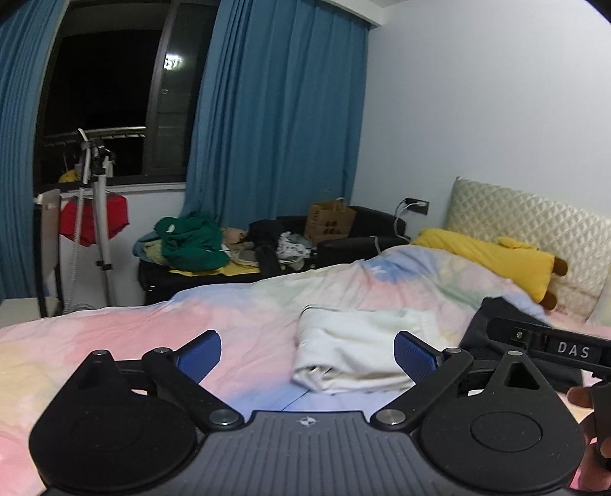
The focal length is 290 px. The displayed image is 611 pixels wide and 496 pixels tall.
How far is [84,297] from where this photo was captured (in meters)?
1.535

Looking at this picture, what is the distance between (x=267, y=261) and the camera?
1725 mm

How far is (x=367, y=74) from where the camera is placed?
2.242 meters

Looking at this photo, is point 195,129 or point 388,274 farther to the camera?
point 195,129

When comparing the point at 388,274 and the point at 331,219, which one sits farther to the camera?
the point at 331,219

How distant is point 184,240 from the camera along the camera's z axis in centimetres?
158.9

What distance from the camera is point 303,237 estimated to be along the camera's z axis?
2330mm

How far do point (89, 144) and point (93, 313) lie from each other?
0.912m

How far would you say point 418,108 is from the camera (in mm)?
1940

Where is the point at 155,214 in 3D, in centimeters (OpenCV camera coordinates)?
(-110.0, -37.9, 183.1)

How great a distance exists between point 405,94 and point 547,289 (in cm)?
187.5

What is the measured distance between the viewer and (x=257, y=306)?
78.5 cm

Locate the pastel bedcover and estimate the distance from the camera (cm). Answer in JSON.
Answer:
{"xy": [248, 305], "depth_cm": 77.6}

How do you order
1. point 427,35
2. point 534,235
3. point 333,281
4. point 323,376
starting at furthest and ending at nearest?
point 427,35, point 534,235, point 333,281, point 323,376

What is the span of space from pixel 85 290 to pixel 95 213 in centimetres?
75.5

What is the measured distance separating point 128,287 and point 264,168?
139.2 centimetres

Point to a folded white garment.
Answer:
(354, 349)

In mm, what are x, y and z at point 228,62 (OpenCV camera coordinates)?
(-591, -1504, 1649)

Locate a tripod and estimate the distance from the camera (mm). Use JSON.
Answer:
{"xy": [95, 213], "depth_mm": 1120}

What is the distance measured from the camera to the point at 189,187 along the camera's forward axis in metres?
1.844
